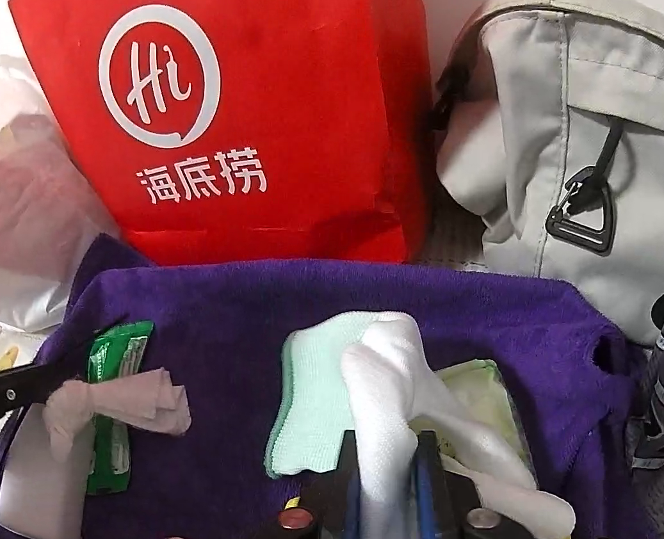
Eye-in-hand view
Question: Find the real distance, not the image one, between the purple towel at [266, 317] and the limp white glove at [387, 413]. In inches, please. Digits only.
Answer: 5.5

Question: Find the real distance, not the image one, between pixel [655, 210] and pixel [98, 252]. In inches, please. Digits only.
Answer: 14.5

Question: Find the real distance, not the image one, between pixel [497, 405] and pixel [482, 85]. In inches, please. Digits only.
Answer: 6.3

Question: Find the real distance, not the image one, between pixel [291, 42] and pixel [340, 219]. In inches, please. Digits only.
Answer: 3.8

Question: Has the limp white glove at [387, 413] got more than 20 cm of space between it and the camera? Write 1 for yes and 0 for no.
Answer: 0

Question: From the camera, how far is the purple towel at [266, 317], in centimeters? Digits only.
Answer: 23.2

